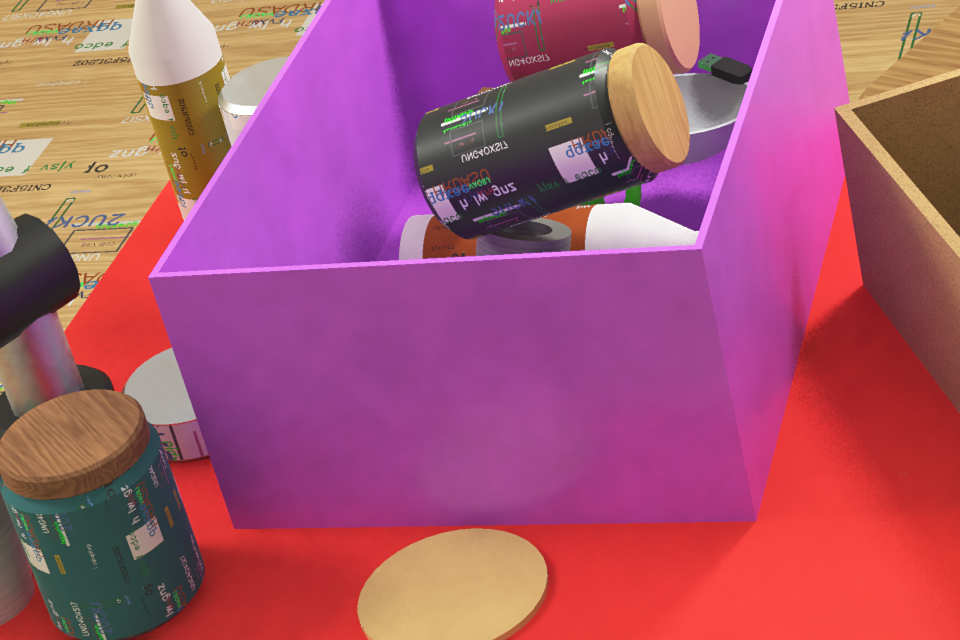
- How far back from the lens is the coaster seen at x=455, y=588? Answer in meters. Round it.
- 1.3m
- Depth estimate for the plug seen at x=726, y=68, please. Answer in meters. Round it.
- 1.6m
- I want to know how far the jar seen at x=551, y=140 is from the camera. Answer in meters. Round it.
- 1.3m
